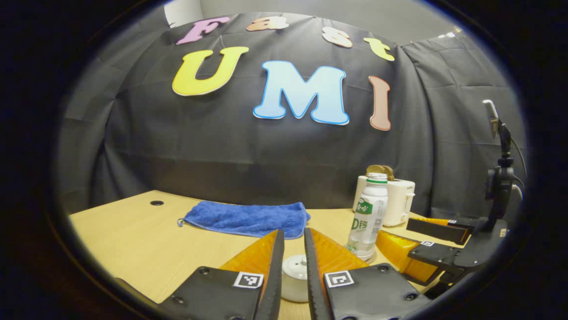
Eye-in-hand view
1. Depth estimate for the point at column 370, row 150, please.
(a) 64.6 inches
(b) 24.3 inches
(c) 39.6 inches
(b) 24.3 inches
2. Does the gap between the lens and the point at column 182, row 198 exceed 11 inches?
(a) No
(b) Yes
(b) Yes
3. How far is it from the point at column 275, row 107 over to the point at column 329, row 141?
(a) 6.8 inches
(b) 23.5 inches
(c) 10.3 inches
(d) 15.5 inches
(c) 10.3 inches
